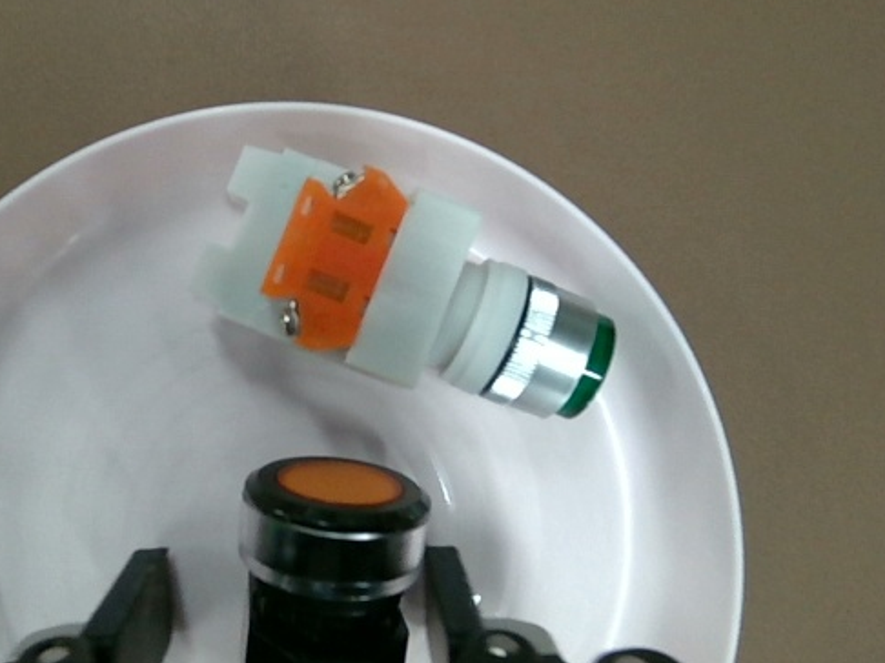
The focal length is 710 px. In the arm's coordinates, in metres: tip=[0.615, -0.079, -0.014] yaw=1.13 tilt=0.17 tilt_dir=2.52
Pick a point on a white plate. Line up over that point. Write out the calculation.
White plate: pixel (55, 416)
Spot straight below the gripper: (294, 580)
Gap right in the image: about -0.051 m
Gap up in the image: about 0.040 m
Image right, in the arm's axes = (cos(yaw), sin(yaw)) = (cos(1.13), sin(1.13)) = (0.427, 0.904)
Image up, in the arm's axes = (-sin(yaw), cos(yaw)) = (-0.904, 0.427)
Move = gap right * image right + gap up * image up = -0.051 * (0.427, 0.904) + 0.040 * (-0.904, 0.427) = (-0.058, -0.029) m
Goal = tip + move = (0.615, -0.079) + (-0.058, -0.029) = (0.557, -0.108) m
Length of the move = sqrt((-0.058)^2 + (-0.029)^2) = 0.065 m
Already lined up (within 0.02 m)? 0.065 >= 0.02, so no
